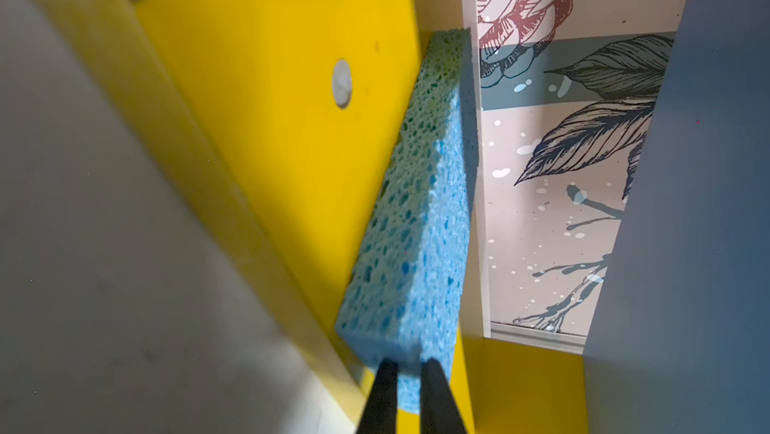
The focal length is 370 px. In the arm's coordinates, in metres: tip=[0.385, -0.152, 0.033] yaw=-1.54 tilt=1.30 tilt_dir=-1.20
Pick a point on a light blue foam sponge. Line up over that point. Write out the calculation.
Light blue foam sponge: at (398, 315)
Spot straight below the gripper: (355, 368)
Offset right in the image ≈ -0.009 m (as if seen from straight overhead; perspective puts the point's pixel right of the landing spot)
Offset up in the image ≈ 0.021 m
Image right, in the arm's axes = (cos(yaw), sin(yaw)) = (cos(-1.54), sin(-1.54)) = (0.031, -1.000)
Image up, in the arm's axes = (-sin(yaw), cos(yaw)) = (1.000, 0.031)
Move = offset right · image right + offset up · image up = -0.009 · (0.031, -1.000) + 0.021 · (1.000, 0.031) = (0.021, 0.010) m
Goal = tip + move = (0.385, -0.152) + (0.021, 0.010) = (0.406, -0.142) m
Distance to move = √(0.021² + 0.010²) = 0.023 m
Lined up before moving (within 0.02 m)? 0.023 ≥ 0.02, so no
